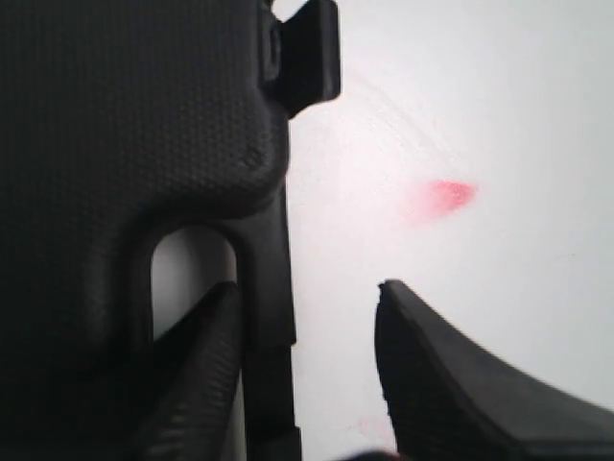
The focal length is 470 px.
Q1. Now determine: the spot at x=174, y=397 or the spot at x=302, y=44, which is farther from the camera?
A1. It's the spot at x=302, y=44.

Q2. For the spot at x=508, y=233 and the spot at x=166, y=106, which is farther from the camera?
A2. The spot at x=508, y=233 is the more distant one.

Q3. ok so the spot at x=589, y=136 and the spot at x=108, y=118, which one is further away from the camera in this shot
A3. Looks like the spot at x=589, y=136.

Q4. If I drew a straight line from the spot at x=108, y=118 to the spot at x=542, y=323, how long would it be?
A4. 0.168 meters

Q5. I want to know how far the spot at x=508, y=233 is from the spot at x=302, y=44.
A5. My estimate is 0.112 meters.

